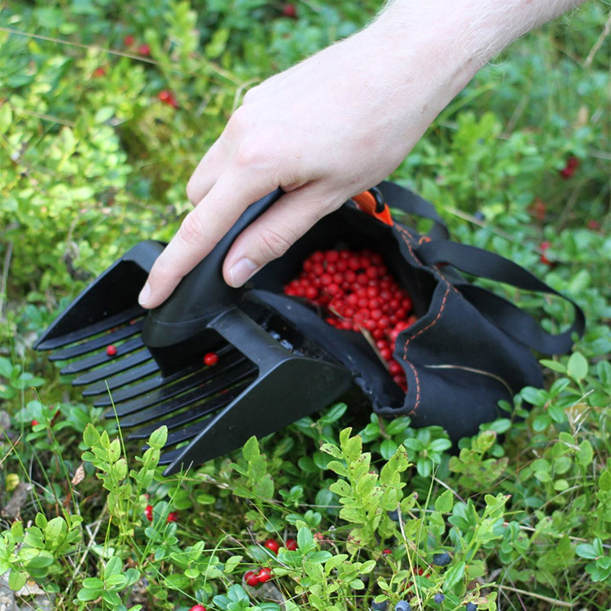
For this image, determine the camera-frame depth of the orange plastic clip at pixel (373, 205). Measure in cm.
Approx. 60.6 centimetres.
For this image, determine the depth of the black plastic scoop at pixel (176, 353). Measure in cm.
Approx. 57.2 centimetres.
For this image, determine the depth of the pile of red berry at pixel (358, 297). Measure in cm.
Approx. 64.9 centimetres.
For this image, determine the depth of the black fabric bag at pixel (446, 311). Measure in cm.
Approx. 57.6 centimetres.
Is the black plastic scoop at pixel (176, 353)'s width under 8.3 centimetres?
Nope.
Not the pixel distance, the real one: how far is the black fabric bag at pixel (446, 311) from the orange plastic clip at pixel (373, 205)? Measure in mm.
Approx. 80 millimetres.
